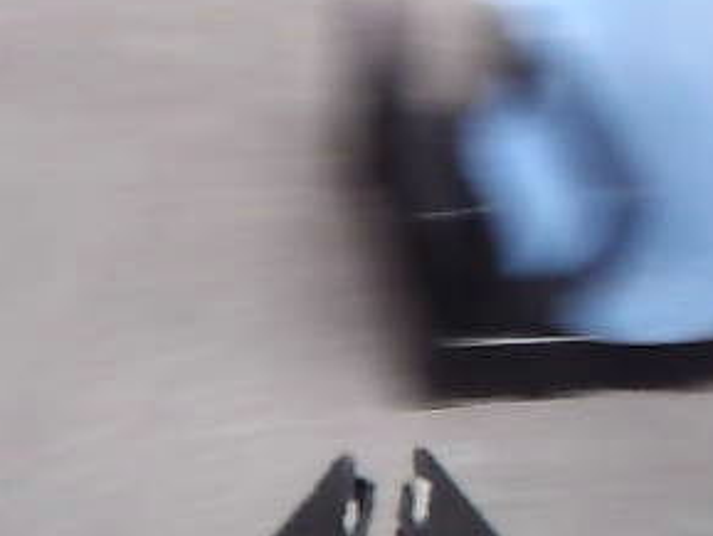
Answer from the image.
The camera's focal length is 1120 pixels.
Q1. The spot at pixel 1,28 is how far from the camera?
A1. ~47.3 cm

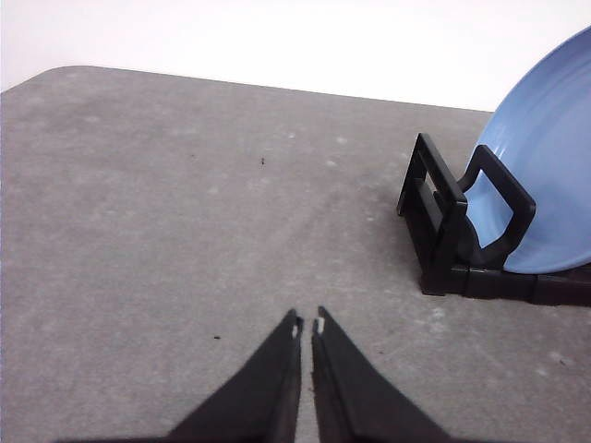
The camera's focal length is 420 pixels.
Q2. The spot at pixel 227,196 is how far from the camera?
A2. ~39.5 cm

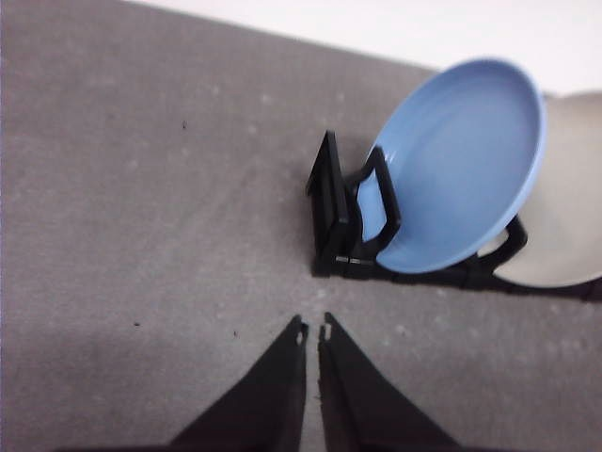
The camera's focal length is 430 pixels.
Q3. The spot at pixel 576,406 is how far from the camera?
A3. ~37.2 cm

